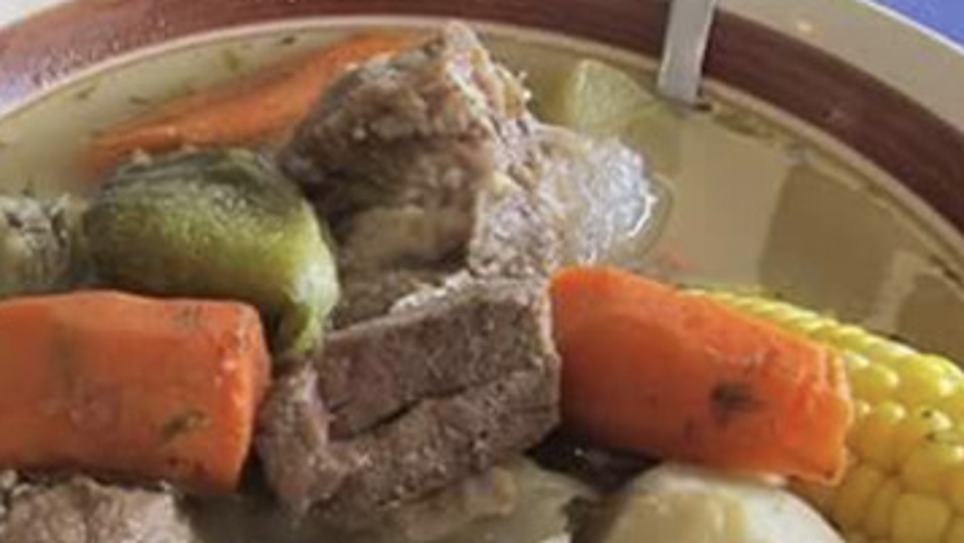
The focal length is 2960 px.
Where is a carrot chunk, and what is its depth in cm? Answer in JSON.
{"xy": [85, 390], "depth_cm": 41.7}
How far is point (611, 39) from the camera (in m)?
0.473
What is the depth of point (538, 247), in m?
0.448
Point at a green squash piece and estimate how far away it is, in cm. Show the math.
Pixel: (217, 239)
Opposite edges: (98, 195), (336, 287)
Apparent size = sqrt((336 - 98)**2 + (287 - 195)**2) = 255 px
True size ~ 3.7 cm
Depth = focal length * true size / apparent size = 2960 * 3.7 / 255 = 42.9 cm
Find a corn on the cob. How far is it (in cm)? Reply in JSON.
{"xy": [959, 487], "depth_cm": 39.9}
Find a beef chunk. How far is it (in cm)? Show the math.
Pixel: (452, 176)
Opposite edges: (284, 152), (646, 203)
Apparent size = sqrt((646 - 284)**2 + (203 - 152)**2) = 366 px
True size ~ 5.5 cm
Depth = focal length * true size / apparent size = 2960 * 5.5 / 366 = 44.5 cm
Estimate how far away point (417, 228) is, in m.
0.446
